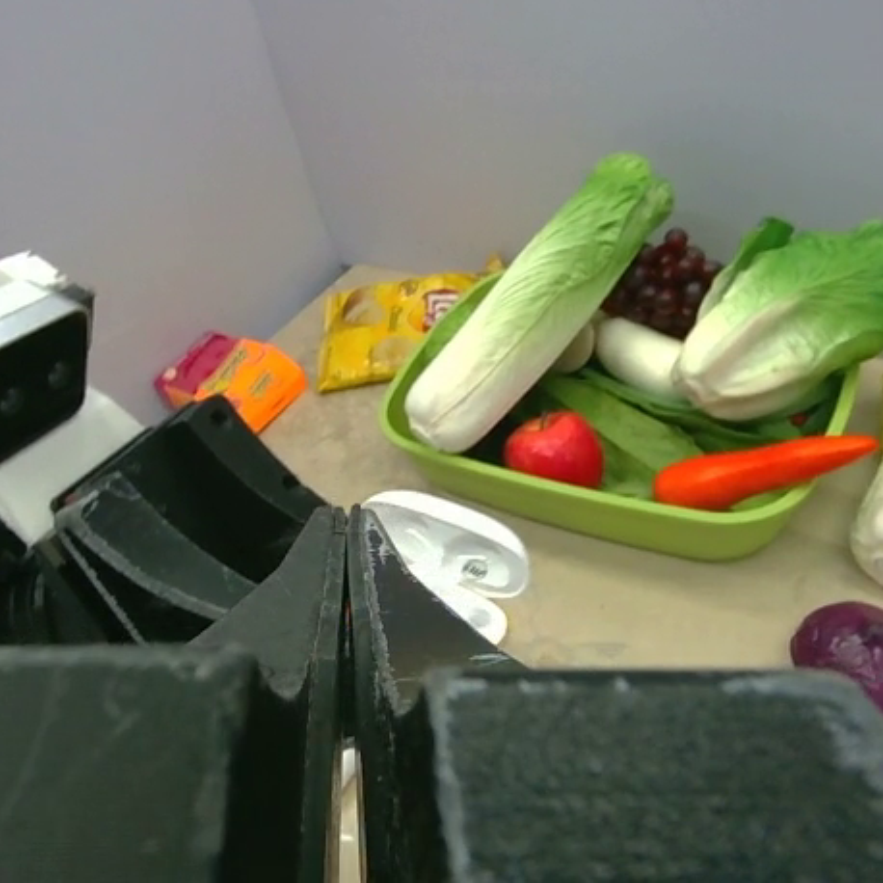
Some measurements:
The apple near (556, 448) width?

My estimate is 2.8 inches.

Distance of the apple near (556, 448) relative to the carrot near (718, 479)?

Just about 4.6 inches.

